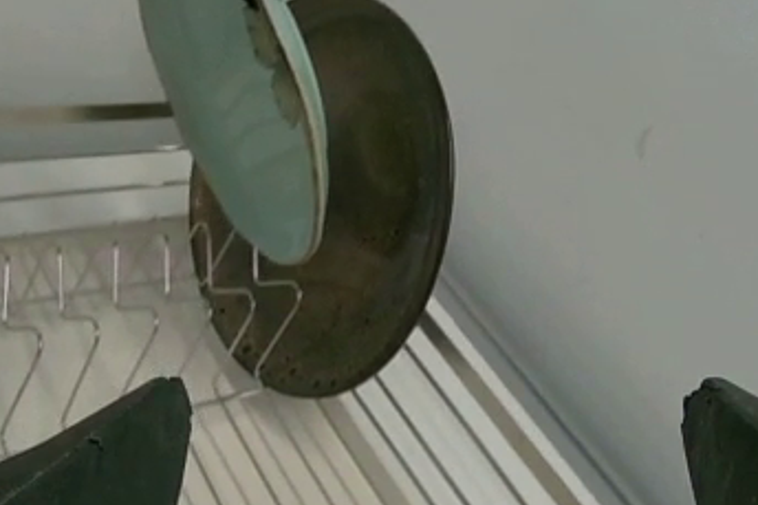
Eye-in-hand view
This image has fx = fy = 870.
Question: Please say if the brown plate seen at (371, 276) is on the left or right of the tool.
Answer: left

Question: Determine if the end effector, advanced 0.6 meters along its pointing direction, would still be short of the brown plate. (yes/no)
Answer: No

